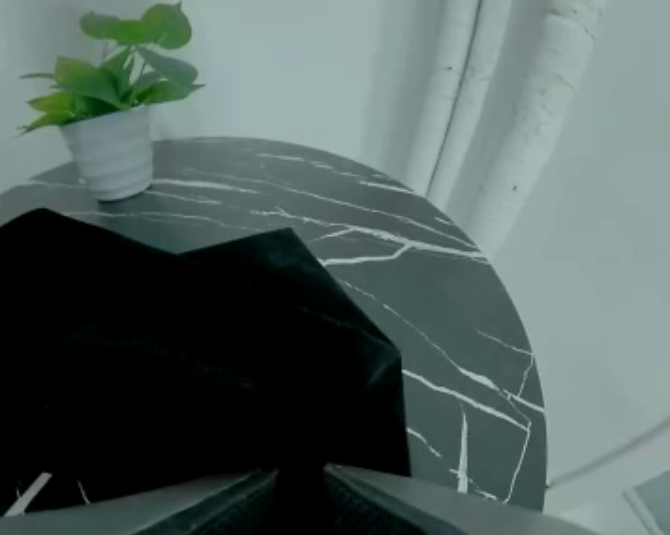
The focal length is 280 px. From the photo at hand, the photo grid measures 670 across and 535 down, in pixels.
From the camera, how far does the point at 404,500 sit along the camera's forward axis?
6.6cm

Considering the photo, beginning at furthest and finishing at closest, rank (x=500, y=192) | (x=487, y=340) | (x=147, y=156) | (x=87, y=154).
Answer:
1. (x=500, y=192)
2. (x=147, y=156)
3. (x=87, y=154)
4. (x=487, y=340)

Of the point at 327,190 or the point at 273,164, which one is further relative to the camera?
the point at 273,164

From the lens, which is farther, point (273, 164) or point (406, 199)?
point (273, 164)

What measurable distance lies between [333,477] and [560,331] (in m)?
0.682

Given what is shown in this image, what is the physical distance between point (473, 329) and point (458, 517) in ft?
0.497

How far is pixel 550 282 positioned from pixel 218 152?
675mm

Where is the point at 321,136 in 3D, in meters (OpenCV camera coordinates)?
(-0.029, -0.351, 0.753)

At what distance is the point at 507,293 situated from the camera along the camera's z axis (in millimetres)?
233

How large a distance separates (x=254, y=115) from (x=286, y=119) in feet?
0.268

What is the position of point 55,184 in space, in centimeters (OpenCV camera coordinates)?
(-43.1, -16.0, 33.4)

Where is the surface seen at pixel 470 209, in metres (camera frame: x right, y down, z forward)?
(0.249, -0.113, 0.521)

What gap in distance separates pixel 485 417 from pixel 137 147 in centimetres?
39.6

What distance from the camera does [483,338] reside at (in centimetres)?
18.4

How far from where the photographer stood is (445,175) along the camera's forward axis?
1.813 ft

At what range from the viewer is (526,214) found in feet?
1.566

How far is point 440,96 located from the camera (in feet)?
1.633

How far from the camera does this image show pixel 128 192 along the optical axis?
0.944 ft

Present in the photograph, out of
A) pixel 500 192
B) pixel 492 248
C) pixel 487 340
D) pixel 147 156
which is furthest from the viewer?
pixel 492 248

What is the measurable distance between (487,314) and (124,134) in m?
0.379

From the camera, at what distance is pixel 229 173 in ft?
1.194

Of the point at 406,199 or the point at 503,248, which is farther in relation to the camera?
the point at 503,248

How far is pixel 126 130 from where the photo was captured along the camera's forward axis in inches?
9.81
